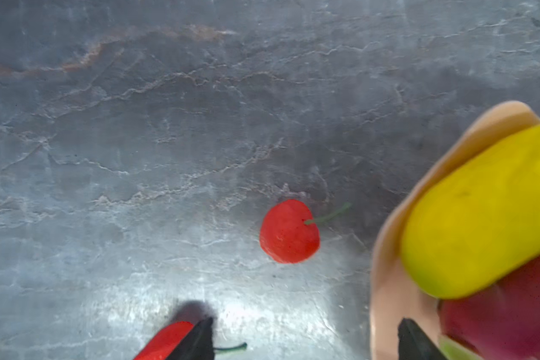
### Suppose the red berry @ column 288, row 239 stays put and the yellow ridged fruit @ column 510, row 204 gets nudged away from it. Seen from the camera, does the yellow ridged fruit @ column 510, row 204 slide right or left?
right

### Is the red berry the wrong answer to 'which is more to the right in this image, the red berry or the yellow ridged fruit @ column 510, row 204?'
yes

